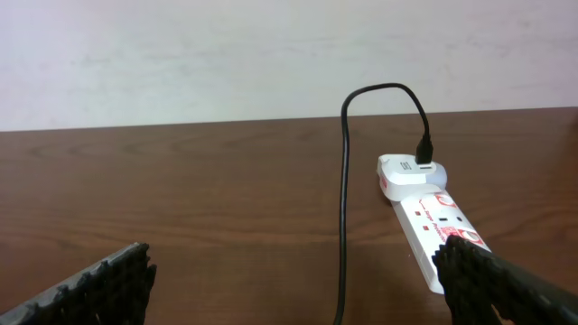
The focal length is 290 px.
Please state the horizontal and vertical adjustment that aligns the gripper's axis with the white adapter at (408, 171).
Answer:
right 13.4 cm / down 7.4 cm
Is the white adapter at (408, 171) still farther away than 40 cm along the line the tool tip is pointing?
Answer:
no
